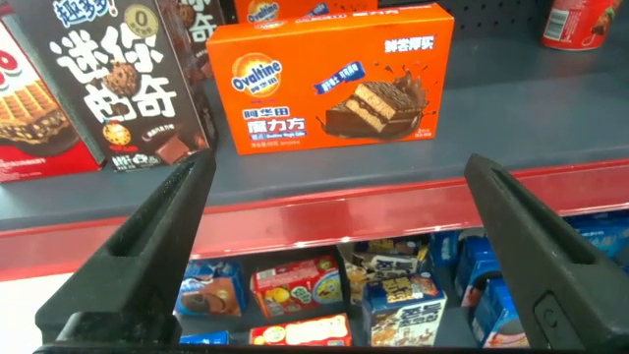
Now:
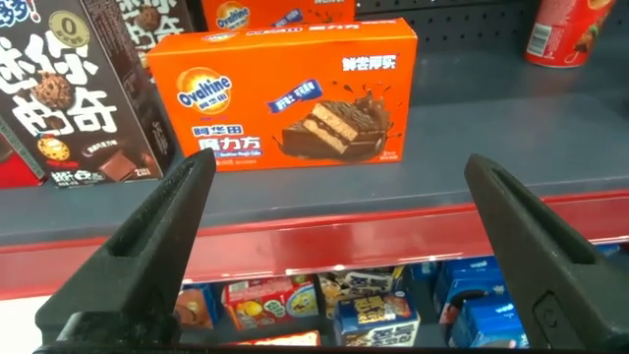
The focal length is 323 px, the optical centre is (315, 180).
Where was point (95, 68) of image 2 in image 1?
[161, 56]
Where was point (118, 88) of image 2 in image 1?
[179, 75]
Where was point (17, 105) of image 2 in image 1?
[88, 93]
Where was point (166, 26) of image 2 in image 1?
[201, 22]
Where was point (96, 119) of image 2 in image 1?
[157, 104]
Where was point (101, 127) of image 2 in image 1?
[161, 112]
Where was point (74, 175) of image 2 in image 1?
[132, 159]
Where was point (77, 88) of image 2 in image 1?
[143, 75]
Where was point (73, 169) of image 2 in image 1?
[131, 153]
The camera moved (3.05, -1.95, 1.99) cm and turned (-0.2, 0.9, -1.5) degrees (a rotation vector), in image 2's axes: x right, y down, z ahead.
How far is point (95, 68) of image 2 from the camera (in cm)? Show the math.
Same point in image 1: (161, 56)
Lens distortion: small
Without the rotation = (161, 56) rotated by (0.2, -0.9, 1.5) degrees = (158, 50)
Parallax in x = 158 - 95 = 63 px
Pixels from centre = 158 - 315 = -157 px
Depth = (focal length * move right - pixels from centre * move ahead) / parallax = (323 * 3.05 - (-157) * 1.99) / 63 = (985.15 - (-312.43)) / 63 = 1297.58 / 63 = 20.6 cm
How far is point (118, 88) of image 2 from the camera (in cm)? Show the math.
Same point in image 1: (179, 75)
Lens distortion: small
Without the rotation = (179, 75) rotated by (0.2, -0.9, 1.5) degrees = (176, 69)
Parallax in x = 176 - 118 = 58 px
Pixels from centre = 176 - 315 = -139 px
Depth = (focal length * move right - pixels from centre * move ahead) / parallax = (323 * 3.05 - (-139) * 1.99) / 58 = (985.15 - (-276.61)) / 58 = 1261.76 / 58 = 21.8 cm
